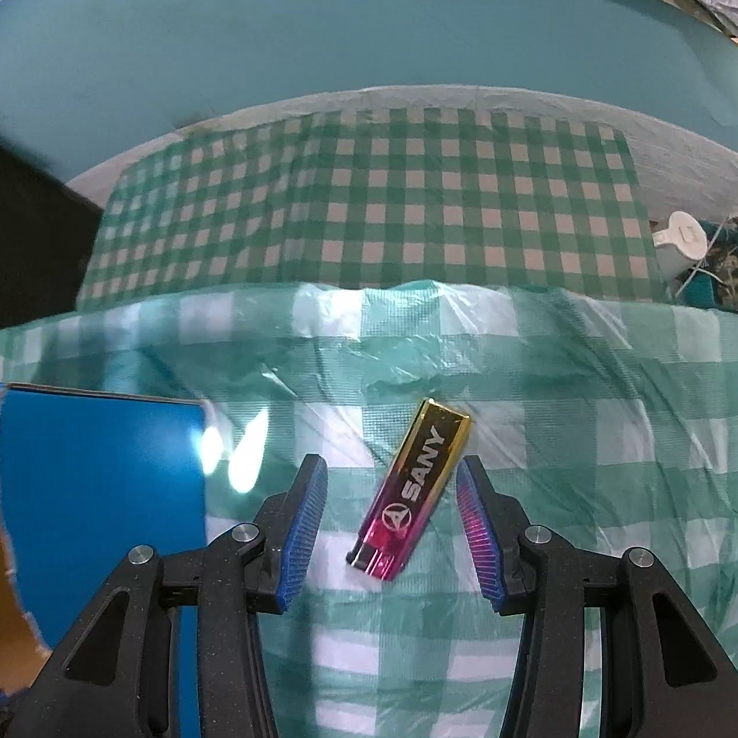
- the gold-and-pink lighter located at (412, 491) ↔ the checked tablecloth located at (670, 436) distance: 12.5 cm
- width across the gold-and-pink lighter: 2.2 cm
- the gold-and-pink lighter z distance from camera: 13.5 cm
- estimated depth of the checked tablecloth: 13.2 cm
